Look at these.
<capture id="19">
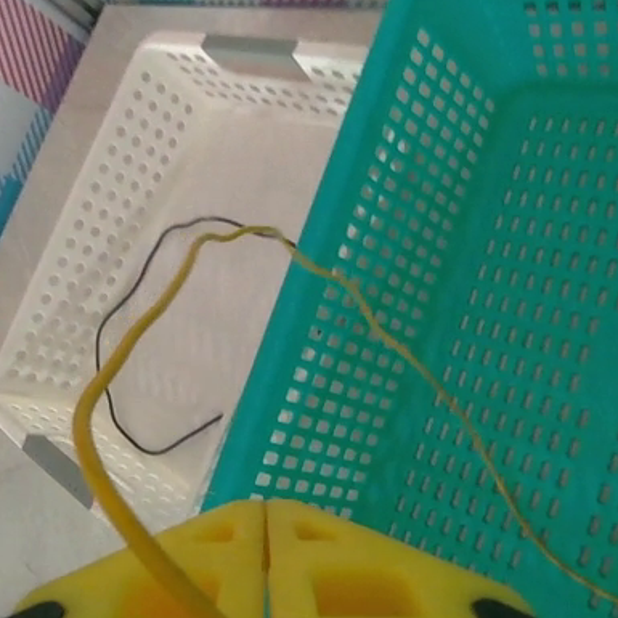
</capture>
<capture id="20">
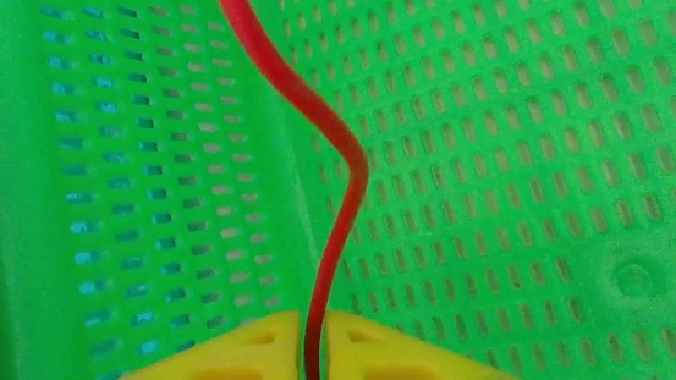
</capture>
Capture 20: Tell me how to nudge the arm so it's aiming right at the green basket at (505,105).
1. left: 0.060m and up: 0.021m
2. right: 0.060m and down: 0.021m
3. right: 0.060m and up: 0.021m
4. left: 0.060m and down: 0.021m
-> 3
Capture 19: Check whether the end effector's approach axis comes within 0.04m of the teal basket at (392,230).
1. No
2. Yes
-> 1
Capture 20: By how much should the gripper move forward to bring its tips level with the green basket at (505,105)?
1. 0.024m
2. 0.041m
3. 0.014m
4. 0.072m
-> 4
